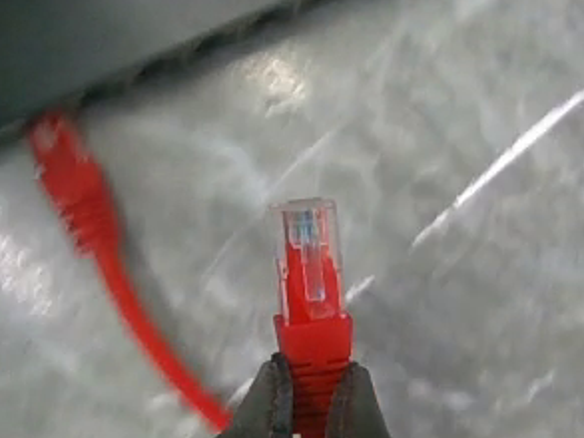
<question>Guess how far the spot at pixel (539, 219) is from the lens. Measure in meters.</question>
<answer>0.207 m</answer>
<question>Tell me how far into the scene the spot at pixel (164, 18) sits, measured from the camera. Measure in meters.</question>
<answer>0.179 m</answer>
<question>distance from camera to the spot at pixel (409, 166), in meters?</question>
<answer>0.206 m</answer>
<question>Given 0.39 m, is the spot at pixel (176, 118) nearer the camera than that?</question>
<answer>yes</answer>
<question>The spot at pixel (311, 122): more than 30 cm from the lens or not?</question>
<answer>no</answer>
